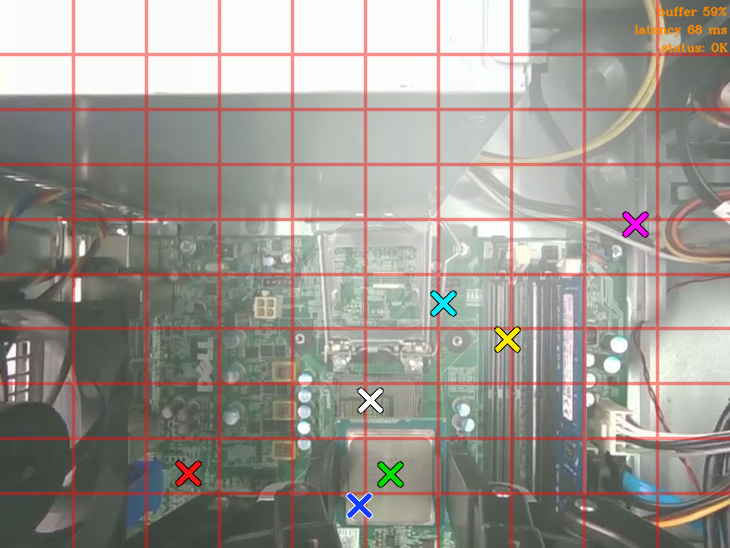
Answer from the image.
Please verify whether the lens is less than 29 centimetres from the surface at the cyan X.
Yes.

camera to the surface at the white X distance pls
21.3 centimetres.

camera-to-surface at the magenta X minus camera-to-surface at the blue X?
7.1 centimetres.

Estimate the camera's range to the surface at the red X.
21.8 centimetres.

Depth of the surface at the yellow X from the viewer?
21.2 centimetres.

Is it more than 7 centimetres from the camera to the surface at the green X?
Yes.

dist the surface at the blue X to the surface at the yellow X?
10.3 centimetres.

